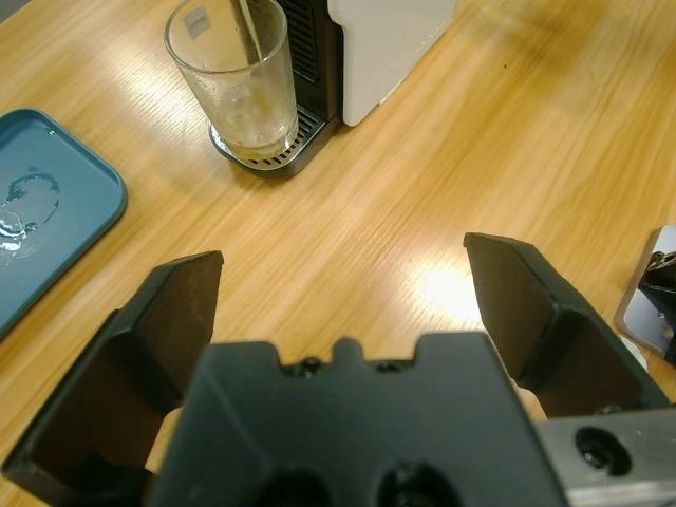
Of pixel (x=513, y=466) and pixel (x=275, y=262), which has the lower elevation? pixel (x=275, y=262)
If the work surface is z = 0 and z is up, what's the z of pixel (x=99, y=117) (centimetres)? 0.0
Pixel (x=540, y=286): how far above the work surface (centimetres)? 17.0
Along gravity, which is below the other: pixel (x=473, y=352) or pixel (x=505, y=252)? pixel (x=505, y=252)
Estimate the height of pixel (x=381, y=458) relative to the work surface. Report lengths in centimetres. 19.9
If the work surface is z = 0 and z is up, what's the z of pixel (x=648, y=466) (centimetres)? 19.8
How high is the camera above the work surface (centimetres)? 24.6
